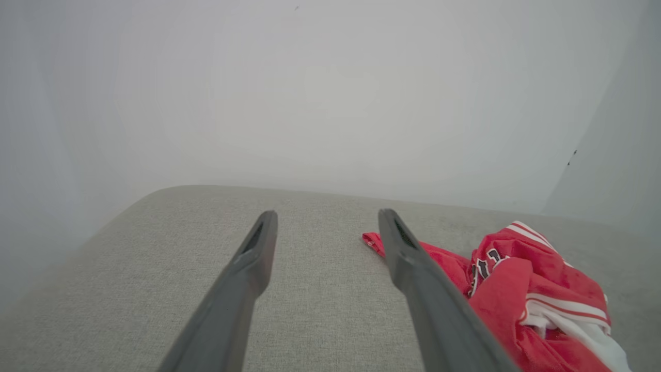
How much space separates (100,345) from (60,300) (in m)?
0.086

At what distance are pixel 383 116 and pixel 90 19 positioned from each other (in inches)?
23.78

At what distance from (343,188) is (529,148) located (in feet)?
1.439

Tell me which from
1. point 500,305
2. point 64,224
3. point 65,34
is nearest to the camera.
point 500,305

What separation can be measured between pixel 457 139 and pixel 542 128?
0.637 ft

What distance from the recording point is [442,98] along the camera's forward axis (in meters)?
0.517

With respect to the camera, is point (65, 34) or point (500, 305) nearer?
point (500, 305)

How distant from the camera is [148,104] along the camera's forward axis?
51.6 centimetres

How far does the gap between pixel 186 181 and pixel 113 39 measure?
316 millimetres

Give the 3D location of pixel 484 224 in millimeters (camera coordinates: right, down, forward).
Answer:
(250, 76, 407)

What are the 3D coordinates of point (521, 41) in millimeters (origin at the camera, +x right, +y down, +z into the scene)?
(369, -266, 472)

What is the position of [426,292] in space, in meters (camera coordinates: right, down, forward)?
(0.024, 0.029, 0.063)

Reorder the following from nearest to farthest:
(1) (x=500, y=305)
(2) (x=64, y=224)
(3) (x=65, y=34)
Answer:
1. (1) (x=500, y=305)
2. (3) (x=65, y=34)
3. (2) (x=64, y=224)

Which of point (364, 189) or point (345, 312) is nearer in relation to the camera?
point (345, 312)

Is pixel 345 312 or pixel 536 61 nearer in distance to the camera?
pixel 345 312

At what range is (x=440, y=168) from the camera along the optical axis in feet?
1.922

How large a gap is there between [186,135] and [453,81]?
0.572 metres

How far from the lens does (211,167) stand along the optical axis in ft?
1.891

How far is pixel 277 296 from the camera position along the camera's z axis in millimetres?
269

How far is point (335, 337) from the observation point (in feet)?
0.774

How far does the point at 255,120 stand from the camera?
531 millimetres

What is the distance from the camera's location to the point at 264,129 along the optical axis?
539 mm

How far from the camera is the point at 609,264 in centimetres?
33.7
